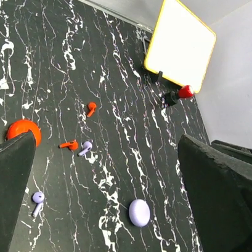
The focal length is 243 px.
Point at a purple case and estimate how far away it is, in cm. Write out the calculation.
Pixel: (139, 212)
Endpoints: (139, 199), (139, 226)
Span in the image = 226 - 199 = 27 px
Real span ≈ 4.9 cm
Depth = focal length * real span / span in the image = 243 * 4.9 / 27 = 44.1 cm
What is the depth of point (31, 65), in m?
0.43
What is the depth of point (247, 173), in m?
0.09
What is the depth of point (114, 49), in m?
0.62
